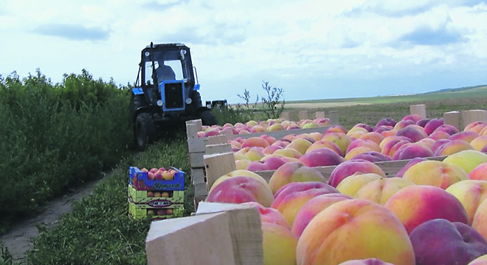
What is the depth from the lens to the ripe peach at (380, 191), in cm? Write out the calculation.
Opposite edges: (354, 196), (413, 183)
Real size across the line of sight ≈ 19.9 cm
Size in pixels = √((413 - 354)² + (196 - 183)²) = 60 px
Focal length ≈ 510 px
Depth = focal length · real size / size in pixels = 510 · 19.9 / 60 = 169.2 cm
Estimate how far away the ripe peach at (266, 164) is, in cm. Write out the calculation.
Opposite edges: (249, 165), (286, 162)
Real size across the line of sight ≈ 18.7 cm
Size in pixels = √((286 - 249)² + (165 - 162)²) = 37 px
Depth = focal length · real size / size in pixels = 510 · 18.7 / 37 = 257.8 cm
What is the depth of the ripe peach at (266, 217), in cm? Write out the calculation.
Opposite edges: (242, 204), (286, 219)
Real size across the line of sight ≈ 12.5 cm
Size in pixels = √((286 - 242)² + (219 - 204)²) = 46 px
Depth = focal length · real size / size in pixels = 510 · 12.5 / 46 = 138.6 cm
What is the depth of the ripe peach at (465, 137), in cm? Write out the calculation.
Opposite edges: (448, 139), (478, 135)
Real size across the line of sight ≈ 19.4 cm
Size in pixels = √((478 - 448)² + (139 - 135)²) = 30 px
Depth = focal length · real size / size in pixels = 510 · 19.4 / 30 = 329.8 cm
